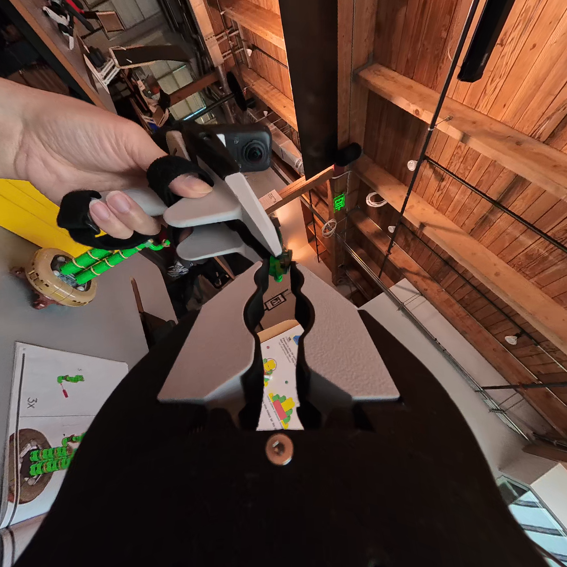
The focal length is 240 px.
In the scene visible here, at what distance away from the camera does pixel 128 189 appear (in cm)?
19.3

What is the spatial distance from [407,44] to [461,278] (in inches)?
115.26

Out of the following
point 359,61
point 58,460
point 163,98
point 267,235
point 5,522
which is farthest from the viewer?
point 163,98

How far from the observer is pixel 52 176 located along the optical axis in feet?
0.565

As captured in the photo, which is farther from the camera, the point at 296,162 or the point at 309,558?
the point at 296,162

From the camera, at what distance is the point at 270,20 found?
3.819 metres

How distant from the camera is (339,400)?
0.065 meters

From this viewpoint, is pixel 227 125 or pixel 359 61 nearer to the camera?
pixel 227 125

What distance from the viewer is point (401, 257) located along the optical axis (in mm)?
4403

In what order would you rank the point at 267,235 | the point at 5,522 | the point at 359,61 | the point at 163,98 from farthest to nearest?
the point at 163,98 → the point at 359,61 → the point at 5,522 → the point at 267,235

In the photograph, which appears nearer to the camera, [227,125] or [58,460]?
[227,125]

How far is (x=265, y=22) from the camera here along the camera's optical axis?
3.832 metres

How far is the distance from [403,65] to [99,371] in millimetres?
3647

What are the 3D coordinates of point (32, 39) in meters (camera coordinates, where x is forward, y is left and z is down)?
(1.004, 1.058, -1.029)

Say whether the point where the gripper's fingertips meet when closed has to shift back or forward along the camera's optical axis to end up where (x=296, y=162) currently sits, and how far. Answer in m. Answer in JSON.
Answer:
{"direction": "forward", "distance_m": 4.354}

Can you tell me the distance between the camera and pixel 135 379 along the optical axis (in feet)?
0.225

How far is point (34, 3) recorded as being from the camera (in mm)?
1092

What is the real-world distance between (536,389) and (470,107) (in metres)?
3.676

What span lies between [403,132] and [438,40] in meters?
0.920

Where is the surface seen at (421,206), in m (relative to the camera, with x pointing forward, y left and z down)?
(3.283, -1.909, -1.062)

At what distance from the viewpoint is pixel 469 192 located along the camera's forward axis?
2.689 m

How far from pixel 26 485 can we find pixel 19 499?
1.2 centimetres

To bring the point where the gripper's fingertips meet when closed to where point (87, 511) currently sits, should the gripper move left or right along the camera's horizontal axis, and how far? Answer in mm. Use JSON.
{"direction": "left", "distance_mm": 33}

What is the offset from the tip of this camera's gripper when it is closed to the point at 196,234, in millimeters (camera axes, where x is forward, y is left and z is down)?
(36, 67, -26)

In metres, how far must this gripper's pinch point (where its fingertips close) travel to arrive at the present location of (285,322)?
0.453

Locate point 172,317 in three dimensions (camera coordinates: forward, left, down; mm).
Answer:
(755, 354, 109)

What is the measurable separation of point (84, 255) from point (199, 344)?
0.410 metres
